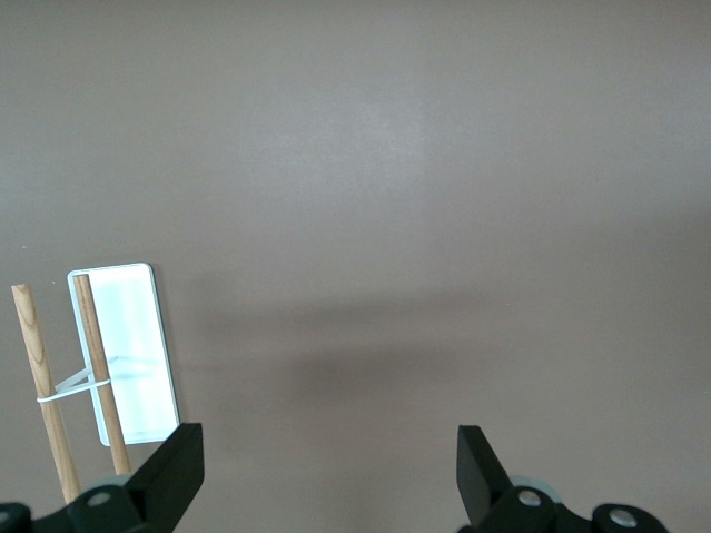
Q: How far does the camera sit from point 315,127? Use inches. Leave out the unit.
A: 20.6
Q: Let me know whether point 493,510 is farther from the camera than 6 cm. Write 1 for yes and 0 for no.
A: 1
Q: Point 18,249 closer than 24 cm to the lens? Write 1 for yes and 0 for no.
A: 0
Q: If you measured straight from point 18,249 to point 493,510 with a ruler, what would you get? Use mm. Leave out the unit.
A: 649
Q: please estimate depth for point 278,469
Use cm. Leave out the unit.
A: 59.0
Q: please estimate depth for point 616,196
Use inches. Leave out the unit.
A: 20.9
